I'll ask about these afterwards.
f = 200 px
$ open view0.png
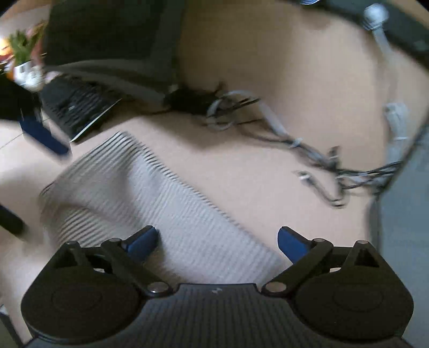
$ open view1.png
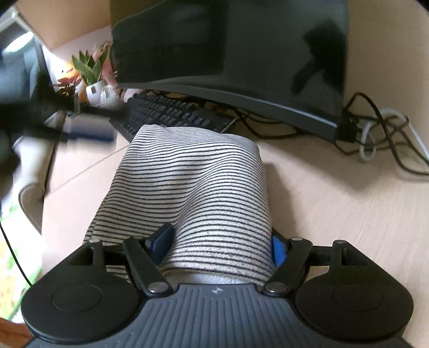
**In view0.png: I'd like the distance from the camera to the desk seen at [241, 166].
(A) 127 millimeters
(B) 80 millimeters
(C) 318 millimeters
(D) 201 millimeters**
C

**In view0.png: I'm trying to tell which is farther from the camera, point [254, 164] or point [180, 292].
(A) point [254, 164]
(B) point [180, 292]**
A

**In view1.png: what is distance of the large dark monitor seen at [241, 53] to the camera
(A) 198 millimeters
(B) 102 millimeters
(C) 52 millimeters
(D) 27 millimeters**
A

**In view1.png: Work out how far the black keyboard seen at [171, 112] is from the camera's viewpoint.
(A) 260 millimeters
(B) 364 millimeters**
B

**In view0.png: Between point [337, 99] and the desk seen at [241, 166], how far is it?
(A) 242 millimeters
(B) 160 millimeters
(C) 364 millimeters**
A

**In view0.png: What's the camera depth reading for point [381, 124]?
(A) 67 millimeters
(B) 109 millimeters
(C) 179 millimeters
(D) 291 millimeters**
D

